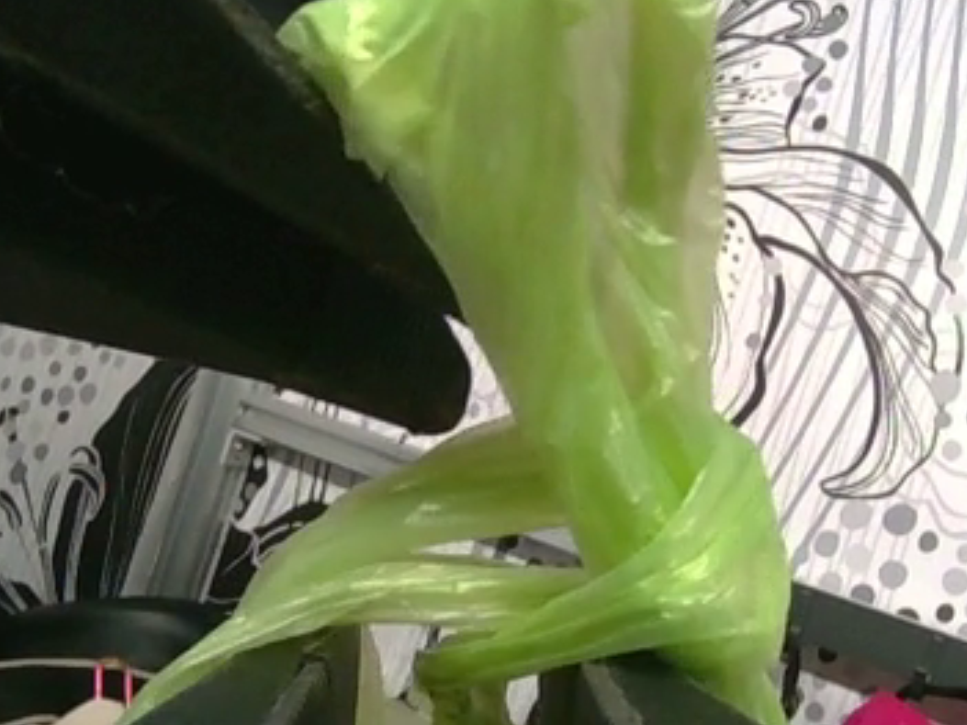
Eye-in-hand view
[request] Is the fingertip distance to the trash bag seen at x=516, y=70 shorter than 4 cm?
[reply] no
